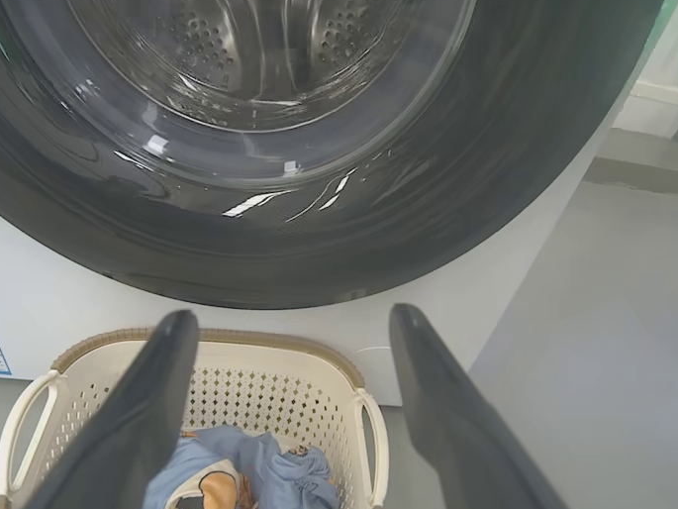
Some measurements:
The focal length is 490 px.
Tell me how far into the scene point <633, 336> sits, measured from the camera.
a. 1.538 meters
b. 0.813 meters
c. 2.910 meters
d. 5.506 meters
b
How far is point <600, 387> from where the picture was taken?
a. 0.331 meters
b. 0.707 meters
b
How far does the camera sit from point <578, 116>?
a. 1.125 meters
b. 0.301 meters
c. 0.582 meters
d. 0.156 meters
b
